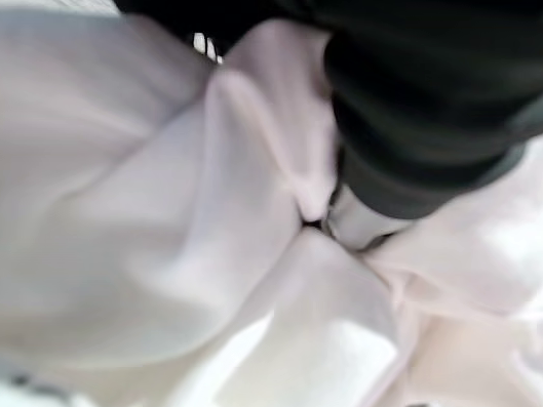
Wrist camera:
Query: depth from camera for the spot at pixel (78, 292)
Result: about 92 mm
Query: What distance separates the spot at pixel (302, 55) from the camera?
Result: about 83 mm
Query: Let me know the depth of the spot at pixel (5, 399).
Result: about 74 mm
